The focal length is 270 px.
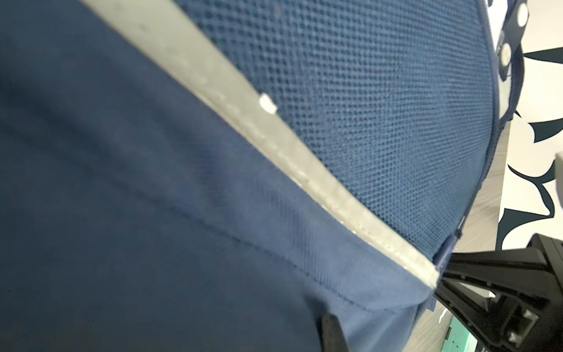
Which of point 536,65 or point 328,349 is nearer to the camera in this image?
point 328,349

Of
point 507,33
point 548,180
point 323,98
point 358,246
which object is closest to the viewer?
point 323,98

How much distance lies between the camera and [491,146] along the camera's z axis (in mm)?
147

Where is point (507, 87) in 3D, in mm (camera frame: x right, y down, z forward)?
(138, -51, 148)

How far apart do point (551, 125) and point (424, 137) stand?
66.7 centimetres

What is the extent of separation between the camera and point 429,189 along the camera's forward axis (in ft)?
0.35

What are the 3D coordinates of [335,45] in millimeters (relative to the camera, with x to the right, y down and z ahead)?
(13, -30, 65)

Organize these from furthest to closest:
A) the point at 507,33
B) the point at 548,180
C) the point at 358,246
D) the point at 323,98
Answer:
the point at 548,180 > the point at 507,33 > the point at 358,246 > the point at 323,98

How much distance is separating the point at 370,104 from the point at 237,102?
4.0 cm

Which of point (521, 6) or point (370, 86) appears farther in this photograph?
point (521, 6)

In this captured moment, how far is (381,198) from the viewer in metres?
0.09

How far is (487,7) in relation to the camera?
11.0 cm

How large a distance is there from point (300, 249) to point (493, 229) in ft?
2.08

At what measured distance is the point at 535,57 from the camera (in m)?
0.52

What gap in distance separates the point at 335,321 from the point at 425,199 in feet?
0.20

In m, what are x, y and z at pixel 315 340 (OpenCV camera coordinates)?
(0.010, 0.046, 0.077)

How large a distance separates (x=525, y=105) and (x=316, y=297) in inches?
28.54

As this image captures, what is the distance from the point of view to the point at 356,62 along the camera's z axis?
0.07m

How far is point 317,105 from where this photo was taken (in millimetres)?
66

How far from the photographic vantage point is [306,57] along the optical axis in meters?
0.06

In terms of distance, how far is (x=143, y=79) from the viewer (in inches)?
2.01

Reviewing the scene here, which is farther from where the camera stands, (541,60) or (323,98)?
(541,60)

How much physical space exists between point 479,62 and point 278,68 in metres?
0.11
